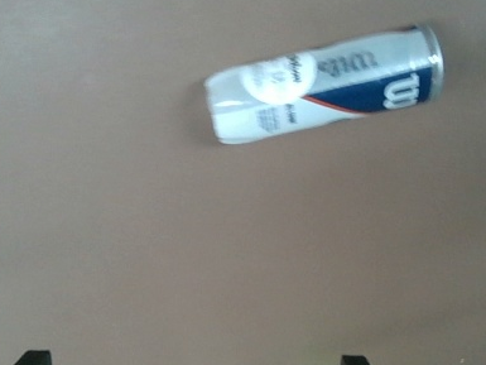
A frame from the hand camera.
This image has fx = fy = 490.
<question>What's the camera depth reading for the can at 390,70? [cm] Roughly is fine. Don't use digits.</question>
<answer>forty-four centimetres</answer>
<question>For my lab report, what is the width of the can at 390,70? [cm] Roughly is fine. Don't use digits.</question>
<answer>seven centimetres</answer>
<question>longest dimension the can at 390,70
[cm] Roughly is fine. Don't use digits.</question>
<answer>twenty-two centimetres</answer>
